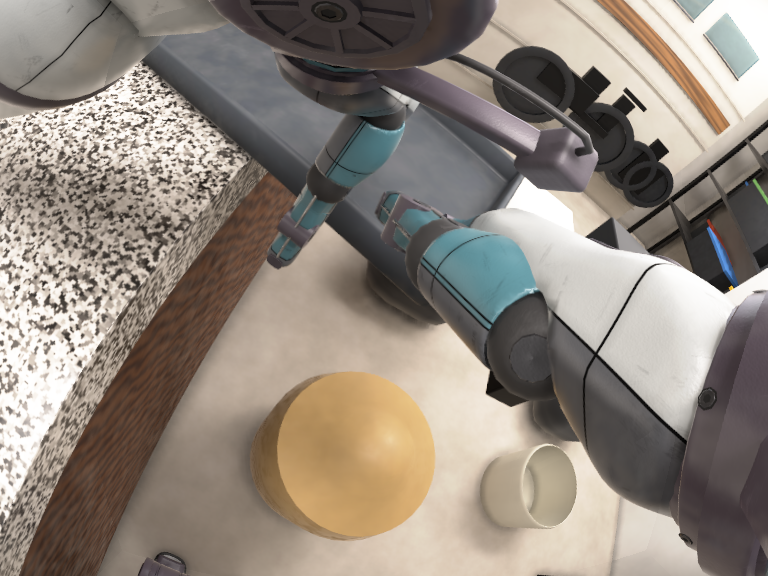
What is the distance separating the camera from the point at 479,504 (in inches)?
49.84

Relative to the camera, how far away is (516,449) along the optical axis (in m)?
1.456

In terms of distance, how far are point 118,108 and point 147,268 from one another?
0.702 feet

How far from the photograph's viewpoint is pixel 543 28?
6.943ft

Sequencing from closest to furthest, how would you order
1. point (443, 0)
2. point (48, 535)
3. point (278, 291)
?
point (443, 0) < point (48, 535) < point (278, 291)

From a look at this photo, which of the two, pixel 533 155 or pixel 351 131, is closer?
pixel 533 155

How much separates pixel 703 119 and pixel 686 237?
956 mm

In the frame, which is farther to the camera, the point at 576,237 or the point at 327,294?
the point at 327,294

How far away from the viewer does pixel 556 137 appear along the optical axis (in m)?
0.115

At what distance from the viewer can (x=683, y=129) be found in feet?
7.252

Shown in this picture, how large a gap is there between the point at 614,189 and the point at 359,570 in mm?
3245

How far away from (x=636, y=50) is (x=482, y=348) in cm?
305.0

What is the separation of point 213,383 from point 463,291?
44.99 inches

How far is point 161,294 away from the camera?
1.074 ft

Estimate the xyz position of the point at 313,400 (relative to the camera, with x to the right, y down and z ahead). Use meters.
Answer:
(-0.141, 0.226, 0.748)

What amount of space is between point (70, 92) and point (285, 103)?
351mm

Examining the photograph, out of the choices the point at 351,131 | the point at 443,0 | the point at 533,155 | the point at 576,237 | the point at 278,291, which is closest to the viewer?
the point at 443,0

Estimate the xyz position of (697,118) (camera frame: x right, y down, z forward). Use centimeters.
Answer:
(240.7, -130.1, 209.0)

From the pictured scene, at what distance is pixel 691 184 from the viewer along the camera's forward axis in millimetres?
2417

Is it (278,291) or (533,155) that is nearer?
(533,155)

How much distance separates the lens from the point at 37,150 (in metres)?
0.261

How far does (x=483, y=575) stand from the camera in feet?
3.692

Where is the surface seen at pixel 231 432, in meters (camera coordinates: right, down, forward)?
(-0.451, 0.427, 1.032)
